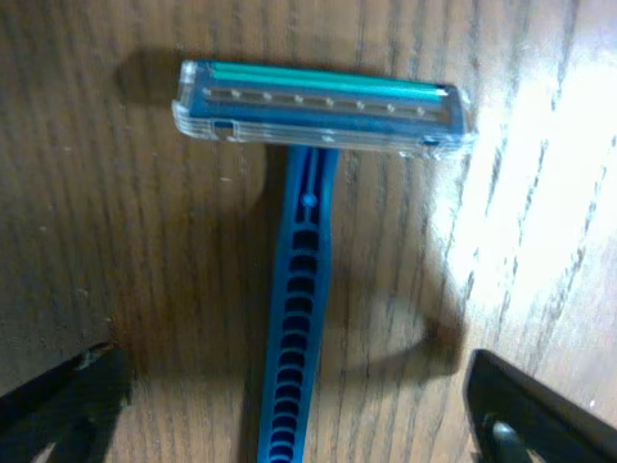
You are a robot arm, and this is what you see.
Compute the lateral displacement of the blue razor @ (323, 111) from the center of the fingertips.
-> Right: 5 millimetres.
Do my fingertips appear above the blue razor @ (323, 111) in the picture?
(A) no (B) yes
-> (A) no
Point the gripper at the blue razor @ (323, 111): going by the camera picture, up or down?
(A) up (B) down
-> (A) up
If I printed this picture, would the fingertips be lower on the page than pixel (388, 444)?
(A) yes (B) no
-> (B) no
